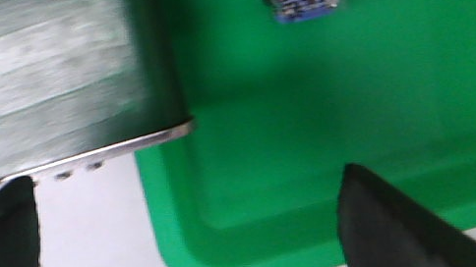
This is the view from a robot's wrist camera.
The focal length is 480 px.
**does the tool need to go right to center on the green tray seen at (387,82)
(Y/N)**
Y

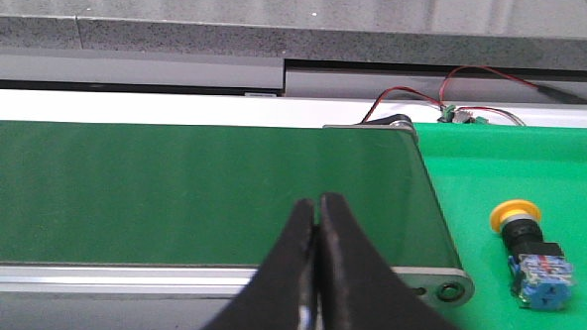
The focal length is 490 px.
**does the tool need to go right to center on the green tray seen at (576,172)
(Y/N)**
Y

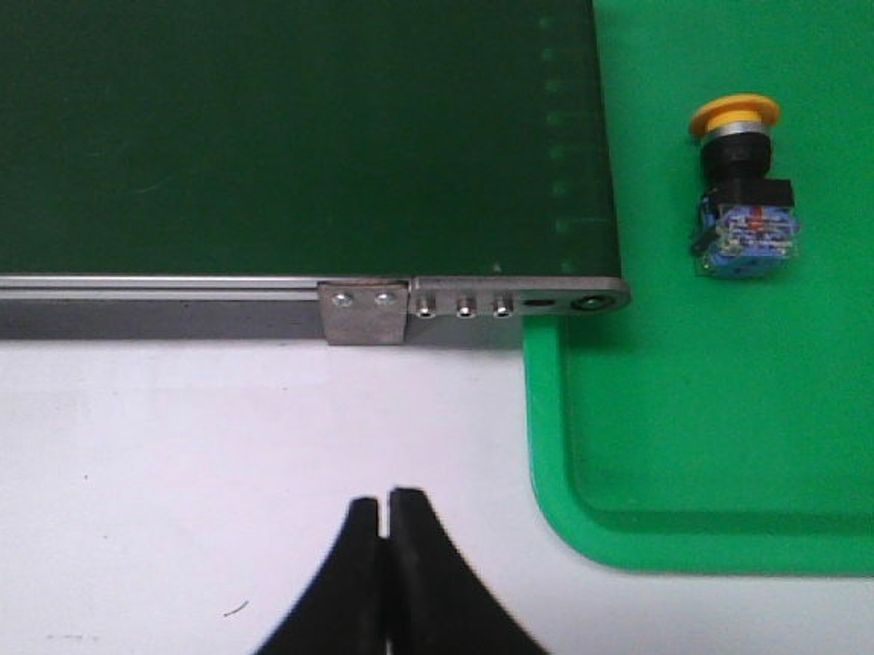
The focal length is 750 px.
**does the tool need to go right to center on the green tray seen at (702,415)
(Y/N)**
Y

